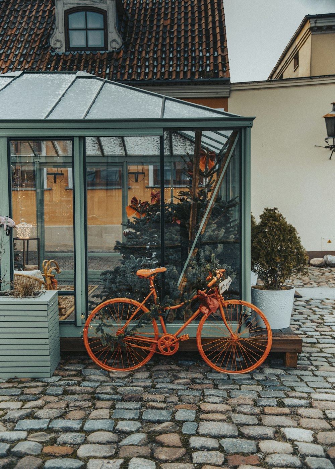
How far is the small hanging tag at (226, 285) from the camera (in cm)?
464.1
